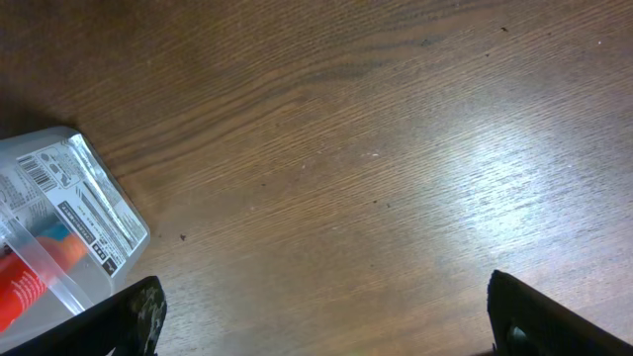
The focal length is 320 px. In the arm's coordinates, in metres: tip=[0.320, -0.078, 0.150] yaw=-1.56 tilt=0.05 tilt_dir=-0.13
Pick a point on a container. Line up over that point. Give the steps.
Container: pixel (73, 226)
Where the gripper would land: (313, 145)
Error right in the image ~ -0.146 m
Error up in the image ~ -0.031 m
Image right, in the arm's axes = (cos(yaw), sin(yaw)) = (cos(-1.56), sin(-1.56)) = (0.011, -1.000)
Image up, in the arm's axes = (-sin(yaw), cos(yaw)) = (1.000, 0.011)
Move = error right * image right + error up * image up = -0.146 * (0.011, -1.000) + (-0.031) * (1.000, 0.011) = (-0.033, 0.146) m
Goal = tip + move = (0.320, -0.078) + (-0.033, 0.146) = (0.287, 0.068) m
Distance to move = sqrt((-0.033)**2 + 0.146**2) = 0.150 m
Lined up to begin with (within 0.02 m)? 0.150 >= 0.02, so no
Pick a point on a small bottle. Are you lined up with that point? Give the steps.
Small bottle: pixel (23, 288)
Where the gripper would land: (313, 145)
Error right in the image ~ -0.151 m
Error up in the image ~ -0.047 m
Image right, in the arm's axes = (cos(yaw), sin(yaw)) = (cos(-1.56), sin(-1.56)) = (0.011, -1.000)
Image up, in the arm's axes = (-sin(yaw), cos(yaw)) = (1.000, 0.011)
Move = error right * image right + error up * image up = -0.151 * (0.011, -1.000) + (-0.047) * (1.000, 0.011) = (-0.049, 0.150) m
Goal = tip + move = (0.320, -0.078) + (-0.049, 0.150) = (0.271, 0.072) m
Distance to move = sqrt((-0.049)**2 + 0.150**2) = 0.158 m
Lined up (within 0.02 m)? 0.158 >= 0.02, so no
